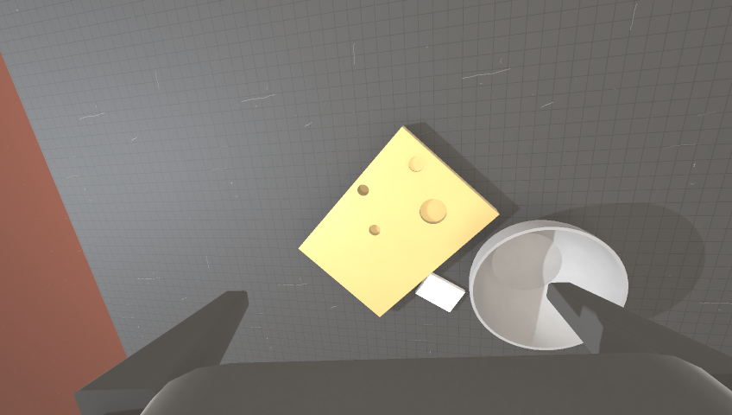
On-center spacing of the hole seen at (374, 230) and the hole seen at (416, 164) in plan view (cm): 10.0cm
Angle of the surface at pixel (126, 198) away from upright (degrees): 90°
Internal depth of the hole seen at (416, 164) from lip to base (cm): 0.3cm
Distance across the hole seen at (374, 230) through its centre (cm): 1.5cm
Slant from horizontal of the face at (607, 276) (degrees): 74°
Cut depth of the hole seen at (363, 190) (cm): 1.6cm
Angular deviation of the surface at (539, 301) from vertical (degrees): 43°
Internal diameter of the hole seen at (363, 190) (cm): 1.5cm
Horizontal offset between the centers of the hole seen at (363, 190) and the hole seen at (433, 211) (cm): 8.9cm
